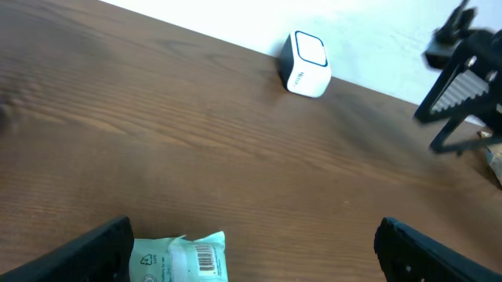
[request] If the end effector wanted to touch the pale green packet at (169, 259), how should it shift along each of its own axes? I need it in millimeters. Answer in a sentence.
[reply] It's 61 mm to the left, 91 mm down and 60 mm forward in the gripper's frame.
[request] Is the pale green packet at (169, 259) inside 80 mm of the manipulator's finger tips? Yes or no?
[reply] no
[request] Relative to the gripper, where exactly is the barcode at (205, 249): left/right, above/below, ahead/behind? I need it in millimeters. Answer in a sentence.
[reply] Shift 38 mm to the left, 99 mm down and 77 mm forward.
